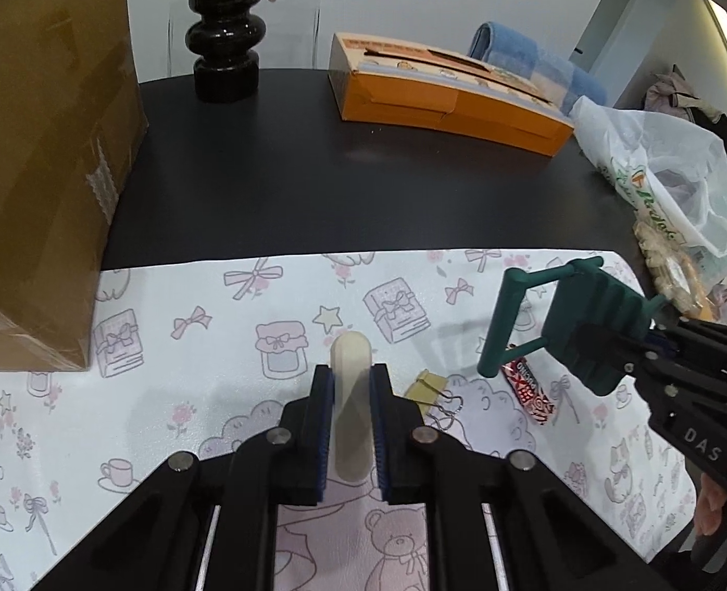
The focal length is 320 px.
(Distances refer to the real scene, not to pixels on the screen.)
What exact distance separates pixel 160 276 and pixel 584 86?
0.94m

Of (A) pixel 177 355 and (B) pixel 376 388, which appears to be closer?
(B) pixel 376 388

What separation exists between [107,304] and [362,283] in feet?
0.60

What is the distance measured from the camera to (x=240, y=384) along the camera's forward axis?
0.563 ft

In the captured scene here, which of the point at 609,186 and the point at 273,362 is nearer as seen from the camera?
the point at 273,362

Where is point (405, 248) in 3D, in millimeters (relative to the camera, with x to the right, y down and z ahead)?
(32, -36, 243)

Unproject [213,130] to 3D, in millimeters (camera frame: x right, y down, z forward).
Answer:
(-151, -168, 268)

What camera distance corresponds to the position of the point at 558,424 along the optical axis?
202mm

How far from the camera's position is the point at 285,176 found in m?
0.25

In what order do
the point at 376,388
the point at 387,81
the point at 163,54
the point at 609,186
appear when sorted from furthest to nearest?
the point at 163,54 → the point at 609,186 → the point at 387,81 → the point at 376,388

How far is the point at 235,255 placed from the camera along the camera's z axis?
209mm

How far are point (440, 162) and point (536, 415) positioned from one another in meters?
0.26

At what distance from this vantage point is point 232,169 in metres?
0.25

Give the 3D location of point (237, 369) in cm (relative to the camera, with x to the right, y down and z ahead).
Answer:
(-7.4, 4.4, 17.5)

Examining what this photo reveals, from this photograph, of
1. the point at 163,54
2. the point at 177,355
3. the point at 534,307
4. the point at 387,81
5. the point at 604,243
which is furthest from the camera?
the point at 163,54

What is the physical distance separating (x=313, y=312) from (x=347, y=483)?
0.11 metres

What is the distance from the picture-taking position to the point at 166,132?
0.839 ft

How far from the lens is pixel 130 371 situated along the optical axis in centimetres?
15.6

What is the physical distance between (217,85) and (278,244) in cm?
22.9

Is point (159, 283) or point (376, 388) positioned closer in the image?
point (376, 388)

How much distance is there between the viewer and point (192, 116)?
0.27 metres

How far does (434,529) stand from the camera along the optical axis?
1.91 inches
